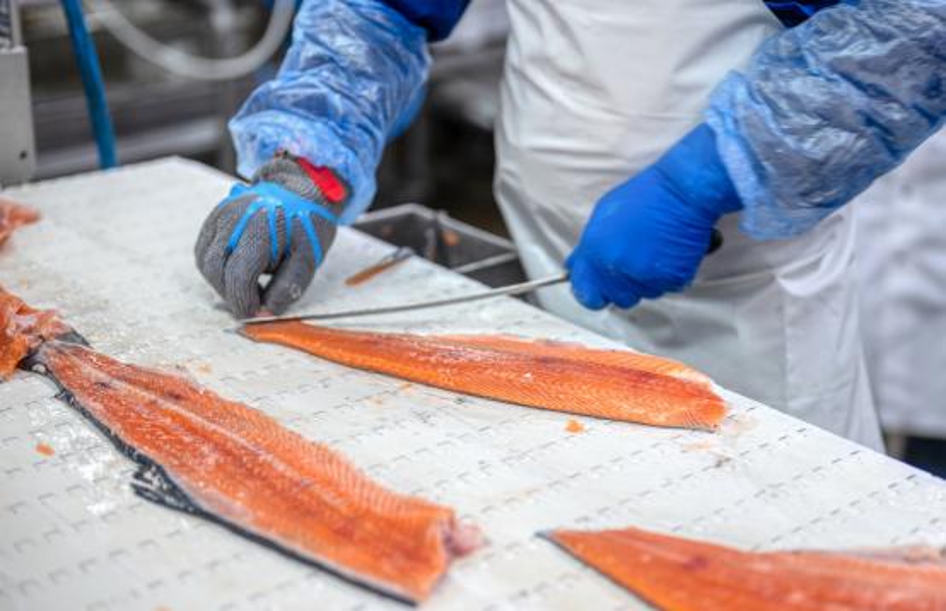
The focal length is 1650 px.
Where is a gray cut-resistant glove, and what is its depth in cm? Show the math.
Location: (270, 234)
Opposite edges: (222, 296), (323, 168)
Size in pixels = √((323 - 222)² + (296 - 168)²) = 163 px
Physical size ≈ 11.1 cm
Depth = focal length × physical size / size in pixels = 1650 × 11.1 / 163 = 112.4 cm
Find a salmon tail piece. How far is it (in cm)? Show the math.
Location: (521, 372)
Opposite edges: (241, 331), (723, 403)
Size in pixels = √((723 - 241)² + (403 - 331)²) = 487 px
Physical size ≈ 30.7 cm
Depth = focal length × physical size / size in pixels = 1650 × 30.7 / 487 = 104.0 cm
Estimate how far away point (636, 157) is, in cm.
117.9
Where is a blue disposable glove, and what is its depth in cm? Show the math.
Location: (653, 227)
Opposite edges: (583, 304), (718, 154)
Size in pixels = √((718 - 583)² + (304 - 154)²) = 202 px
Physical size ≈ 13.5 cm
Depth = focal length × physical size / size in pixels = 1650 × 13.5 / 202 = 110.3 cm
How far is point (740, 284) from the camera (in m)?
1.205
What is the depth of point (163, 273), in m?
1.192
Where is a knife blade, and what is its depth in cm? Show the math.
Location: (420, 304)
Opposite edges: (239, 321), (567, 280)
Size in pixels = √((567 - 239)² + (321 - 280)²) = 331 px
Physical size ≈ 22.8 cm
Depth = focal length × physical size / size in pixels = 1650 × 22.8 / 331 = 113.7 cm
